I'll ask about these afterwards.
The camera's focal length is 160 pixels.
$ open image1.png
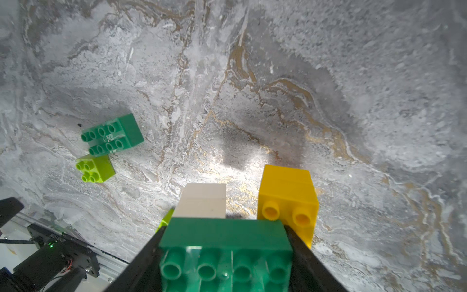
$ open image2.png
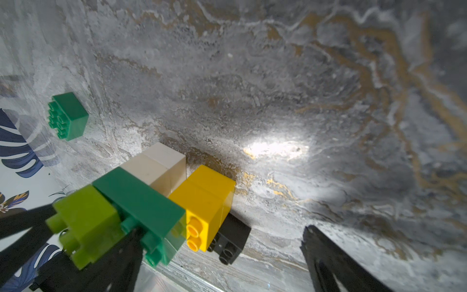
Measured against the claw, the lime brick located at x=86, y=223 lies left.
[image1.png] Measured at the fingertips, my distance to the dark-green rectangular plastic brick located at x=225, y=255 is 0.9 inches.
